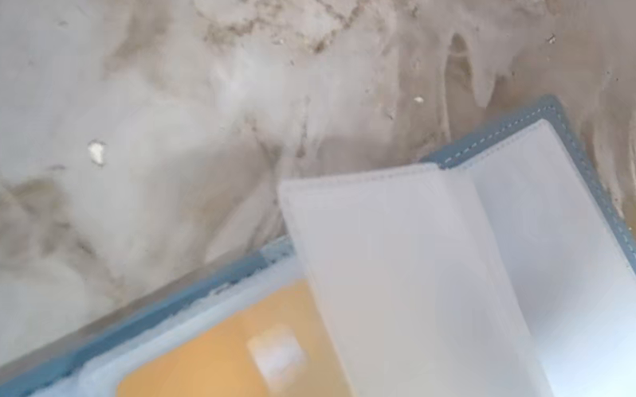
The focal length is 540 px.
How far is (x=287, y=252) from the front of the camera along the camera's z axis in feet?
0.36

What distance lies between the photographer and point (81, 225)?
0.346 feet

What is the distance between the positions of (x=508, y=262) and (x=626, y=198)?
6.2 centimetres

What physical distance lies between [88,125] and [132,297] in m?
0.03

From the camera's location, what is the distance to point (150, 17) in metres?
0.12

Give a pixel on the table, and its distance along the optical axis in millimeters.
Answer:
(60, 23), 118 millimeters

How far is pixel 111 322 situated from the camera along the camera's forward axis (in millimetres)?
101

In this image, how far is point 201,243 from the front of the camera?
11.1cm

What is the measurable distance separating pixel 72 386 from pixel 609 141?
0.513 ft

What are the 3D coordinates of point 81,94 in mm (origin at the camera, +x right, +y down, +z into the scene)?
(-44, -17, 115)

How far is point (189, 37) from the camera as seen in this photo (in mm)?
126

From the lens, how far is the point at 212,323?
0.10 meters

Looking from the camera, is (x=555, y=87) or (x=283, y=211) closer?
(x=283, y=211)

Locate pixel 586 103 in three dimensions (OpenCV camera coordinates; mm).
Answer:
(85, -28, 164)

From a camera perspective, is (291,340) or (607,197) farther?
(607,197)

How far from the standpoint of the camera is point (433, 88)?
0.475 ft

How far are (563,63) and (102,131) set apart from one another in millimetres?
132

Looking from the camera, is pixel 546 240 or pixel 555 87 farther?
pixel 555 87
